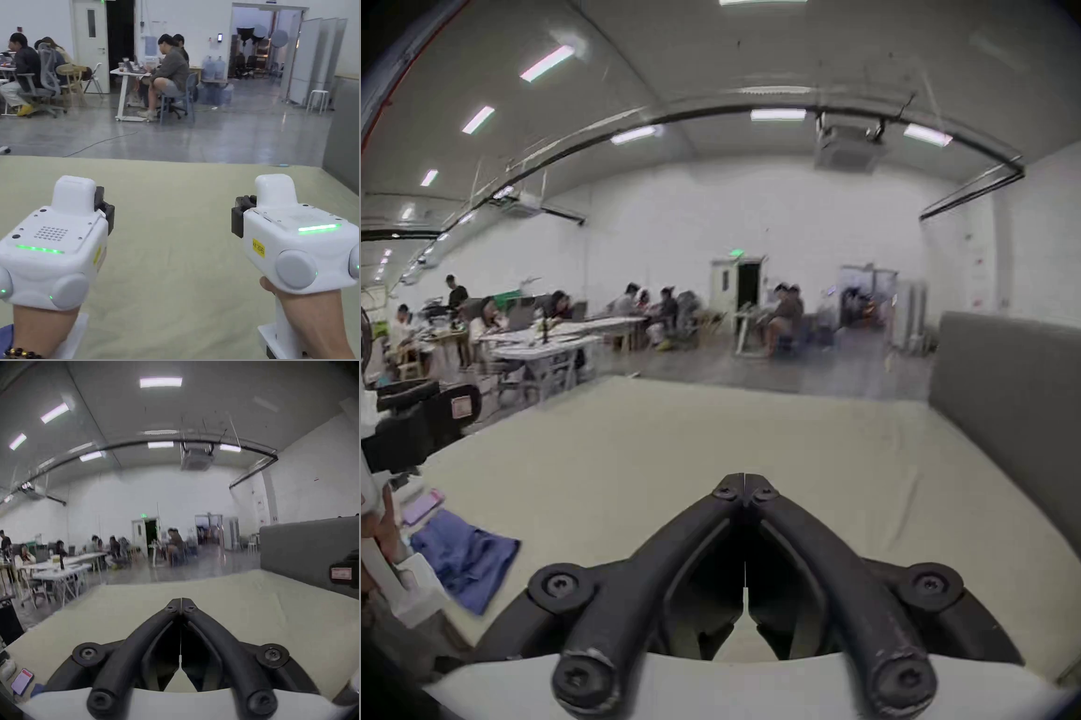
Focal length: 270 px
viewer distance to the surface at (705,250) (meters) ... 7.0
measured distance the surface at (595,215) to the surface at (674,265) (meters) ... 3.5
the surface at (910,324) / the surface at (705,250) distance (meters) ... 5.7
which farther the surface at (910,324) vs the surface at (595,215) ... surface at (595,215)
